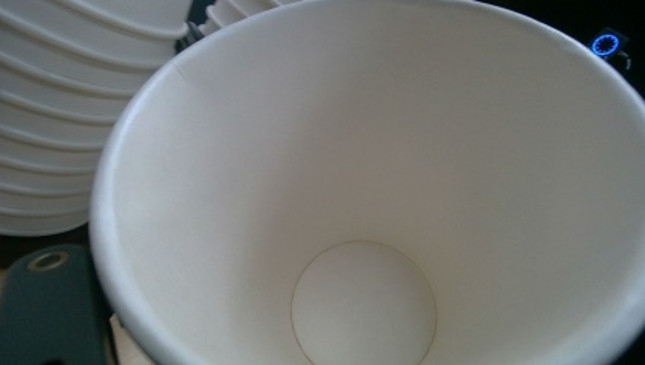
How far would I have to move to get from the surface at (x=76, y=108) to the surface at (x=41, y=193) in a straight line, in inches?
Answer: 1.9 in
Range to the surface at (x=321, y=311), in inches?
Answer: 5.5 in
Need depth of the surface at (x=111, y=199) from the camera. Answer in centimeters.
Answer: 6.6 cm
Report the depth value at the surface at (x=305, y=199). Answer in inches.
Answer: 5.1 in
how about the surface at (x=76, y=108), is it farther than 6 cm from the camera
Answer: yes
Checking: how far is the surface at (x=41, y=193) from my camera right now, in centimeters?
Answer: 15.3 cm
